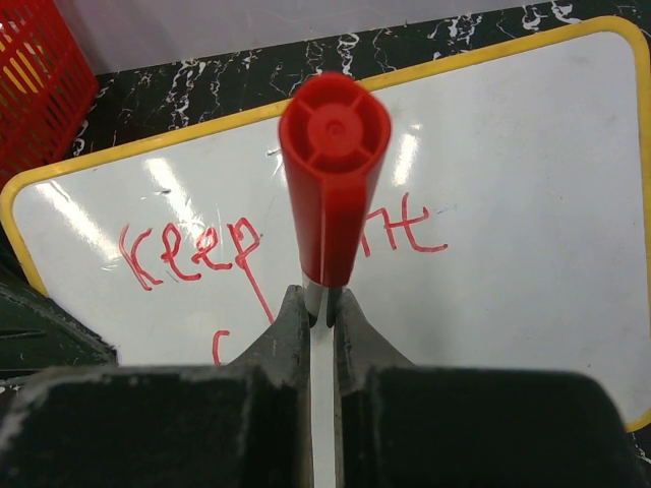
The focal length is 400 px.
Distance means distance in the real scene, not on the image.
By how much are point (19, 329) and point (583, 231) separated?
27.0 centimetres

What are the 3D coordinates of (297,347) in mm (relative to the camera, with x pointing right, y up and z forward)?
(-7, -23, 92)

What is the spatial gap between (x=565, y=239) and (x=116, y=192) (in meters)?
0.213

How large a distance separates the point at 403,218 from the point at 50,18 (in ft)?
1.630

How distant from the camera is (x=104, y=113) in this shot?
0.505 m

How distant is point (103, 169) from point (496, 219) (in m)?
0.183

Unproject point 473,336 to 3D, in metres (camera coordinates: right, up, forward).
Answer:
(0.073, -0.044, 0.201)

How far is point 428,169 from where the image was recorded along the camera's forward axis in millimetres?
182

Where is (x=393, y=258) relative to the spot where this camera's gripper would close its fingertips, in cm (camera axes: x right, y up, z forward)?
(3.2, 1.4, 4.2)

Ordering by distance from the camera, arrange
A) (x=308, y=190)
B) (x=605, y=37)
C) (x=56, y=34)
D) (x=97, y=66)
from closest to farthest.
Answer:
(x=308, y=190), (x=605, y=37), (x=56, y=34), (x=97, y=66)

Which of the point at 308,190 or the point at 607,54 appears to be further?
the point at 607,54

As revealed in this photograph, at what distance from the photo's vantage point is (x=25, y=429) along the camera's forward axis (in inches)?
1.23

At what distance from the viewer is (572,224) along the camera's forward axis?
189mm

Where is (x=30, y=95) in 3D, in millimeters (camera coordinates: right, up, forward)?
(-314, 161, 413)

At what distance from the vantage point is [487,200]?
18.6cm

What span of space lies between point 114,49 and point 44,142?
7.16 inches

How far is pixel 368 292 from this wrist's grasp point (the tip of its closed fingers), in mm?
50

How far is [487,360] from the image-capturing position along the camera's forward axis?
20.4cm

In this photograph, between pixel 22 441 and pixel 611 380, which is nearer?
pixel 22 441

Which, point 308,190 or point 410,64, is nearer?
point 308,190

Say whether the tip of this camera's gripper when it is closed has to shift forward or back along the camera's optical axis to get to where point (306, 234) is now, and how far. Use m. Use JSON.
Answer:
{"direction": "back", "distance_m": 0.082}

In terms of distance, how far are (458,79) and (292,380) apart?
154mm

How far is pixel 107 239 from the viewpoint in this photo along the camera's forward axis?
187 millimetres

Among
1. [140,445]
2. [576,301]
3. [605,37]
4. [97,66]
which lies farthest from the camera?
[97,66]

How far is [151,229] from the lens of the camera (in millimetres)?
186

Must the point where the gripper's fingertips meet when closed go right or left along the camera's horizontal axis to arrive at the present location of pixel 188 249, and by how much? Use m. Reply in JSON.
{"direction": "left", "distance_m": 0.065}

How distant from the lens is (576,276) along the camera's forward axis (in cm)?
19.5
